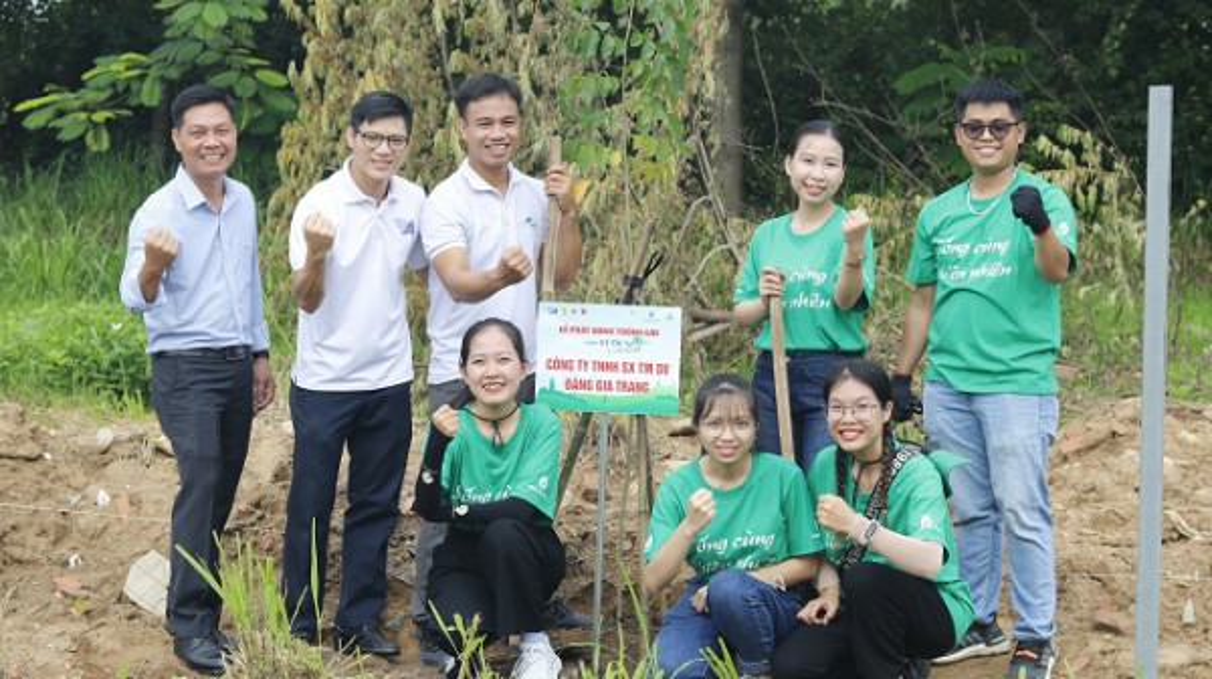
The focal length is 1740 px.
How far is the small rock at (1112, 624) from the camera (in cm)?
567.6
